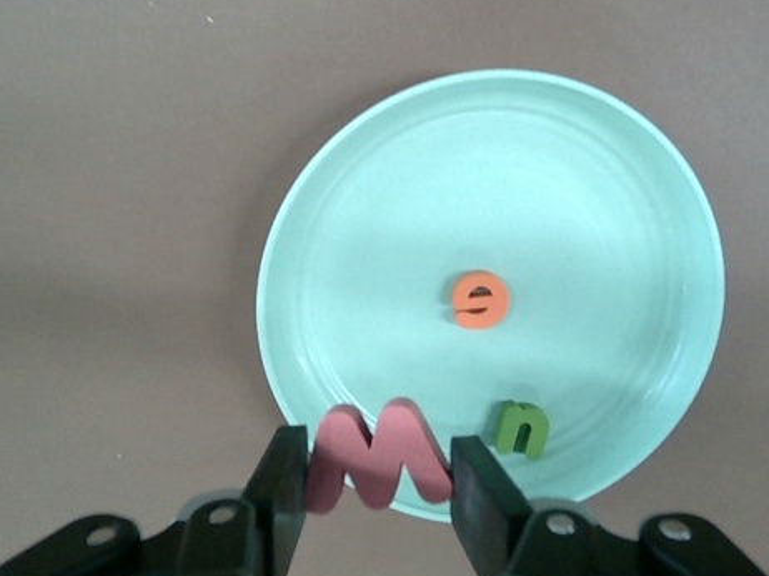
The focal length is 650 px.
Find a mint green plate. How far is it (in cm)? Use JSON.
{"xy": [523, 177], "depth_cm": 27.8}
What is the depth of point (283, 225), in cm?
25.3
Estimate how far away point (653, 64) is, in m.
0.281
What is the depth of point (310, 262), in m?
0.272
